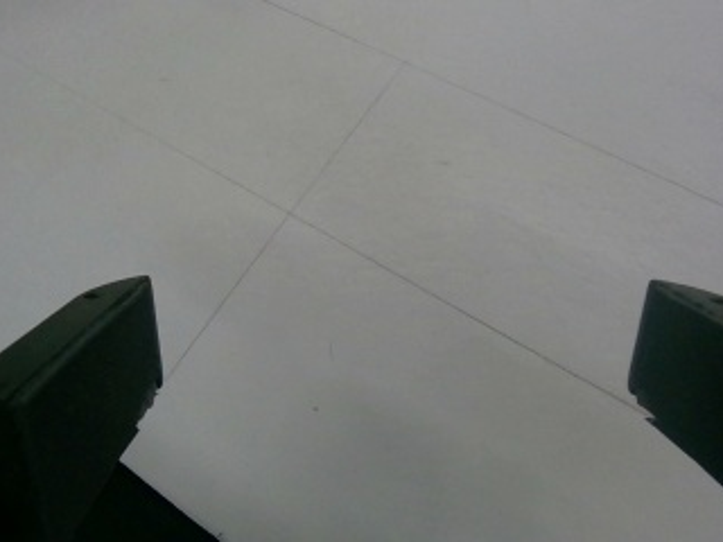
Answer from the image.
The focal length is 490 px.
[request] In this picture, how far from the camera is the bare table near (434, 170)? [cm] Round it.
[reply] about 21cm
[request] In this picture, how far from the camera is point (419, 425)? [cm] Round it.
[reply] about 17cm
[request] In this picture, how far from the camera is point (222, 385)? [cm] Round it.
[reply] about 18cm
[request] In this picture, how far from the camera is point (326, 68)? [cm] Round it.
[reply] about 23cm
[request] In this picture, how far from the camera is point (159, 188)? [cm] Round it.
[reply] about 21cm
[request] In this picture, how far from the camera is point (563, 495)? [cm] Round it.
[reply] about 16cm
